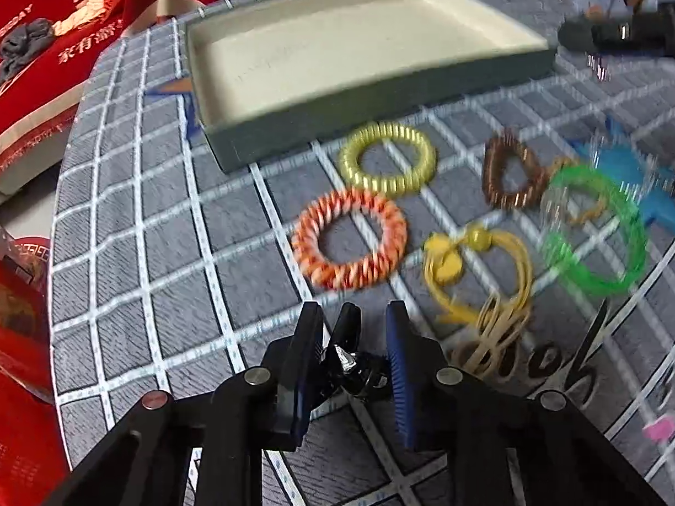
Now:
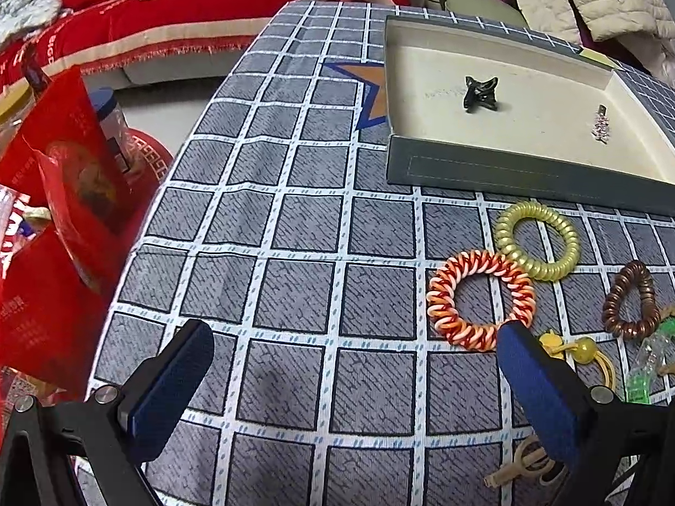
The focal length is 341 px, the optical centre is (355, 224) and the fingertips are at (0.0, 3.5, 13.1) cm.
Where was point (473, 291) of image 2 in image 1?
[339, 233]
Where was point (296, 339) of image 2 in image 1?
[201, 352]
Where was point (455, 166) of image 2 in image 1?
[279, 129]
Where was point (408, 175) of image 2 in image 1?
[239, 157]
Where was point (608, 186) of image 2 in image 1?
[448, 79]
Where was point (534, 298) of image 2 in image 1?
[402, 212]
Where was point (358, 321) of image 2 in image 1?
[244, 310]
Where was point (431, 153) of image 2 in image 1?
[250, 130]
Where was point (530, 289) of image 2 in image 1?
[394, 206]
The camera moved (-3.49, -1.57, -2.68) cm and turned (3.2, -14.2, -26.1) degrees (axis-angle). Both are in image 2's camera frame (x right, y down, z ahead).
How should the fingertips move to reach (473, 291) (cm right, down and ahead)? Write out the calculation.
Same point in image 1: (339, 233)
Lens distortion: too large to triangulate
Depth ≈ 16.1 cm
Right of the camera ≈ 5.9 cm
Down from the camera ≈ 3.3 cm
From the fingertips = (right, down, depth) - fingertips = (5.9, 3.3, 16.1) - (0.0, 3.5, 13.1) = (5.9, -0.2, 3.0) cm
Is that point where the fingertips would close? no
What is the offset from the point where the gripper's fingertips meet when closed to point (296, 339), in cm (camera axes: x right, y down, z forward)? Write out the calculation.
Same point in image 1: (201, 352)
Lens distortion: too large to triangulate
Depth ≈ 14.3 cm
Right of the camera ≈ -2.6 cm
Down from the camera ≈ 5.1 cm
From the fingertips = (right, down, depth) - fingertips = (-2.6, 5.1, 14.3) - (0.0, 3.5, 13.1) = (-2.6, 1.6, 1.2) cm
Is that point where the fingertips would close? no
